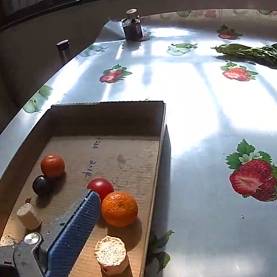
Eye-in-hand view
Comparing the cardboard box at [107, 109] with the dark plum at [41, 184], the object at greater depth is the cardboard box.
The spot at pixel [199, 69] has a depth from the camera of 17.1 inches.
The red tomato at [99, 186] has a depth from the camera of 9.0 inches.
